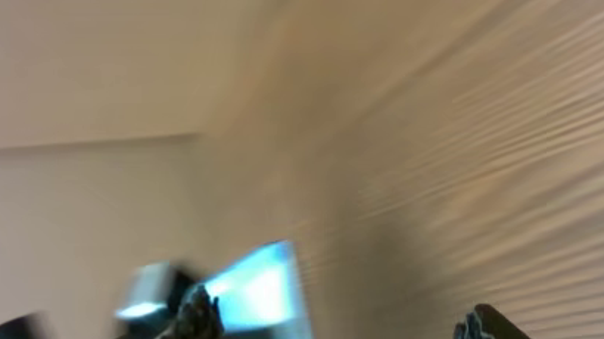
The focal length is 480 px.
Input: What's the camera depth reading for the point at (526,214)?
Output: 26.4 cm
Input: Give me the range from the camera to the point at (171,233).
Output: 91.8 cm
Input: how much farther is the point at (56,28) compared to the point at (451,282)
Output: 16.2 cm
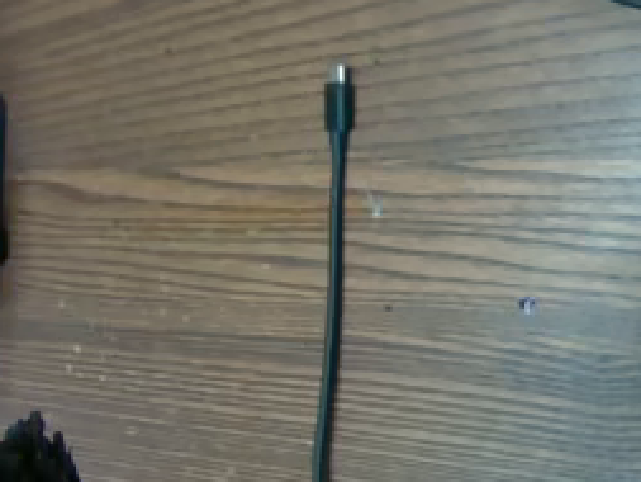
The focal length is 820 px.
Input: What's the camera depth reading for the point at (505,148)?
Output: 31.0 cm
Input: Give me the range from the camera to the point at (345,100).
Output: 34.0 cm
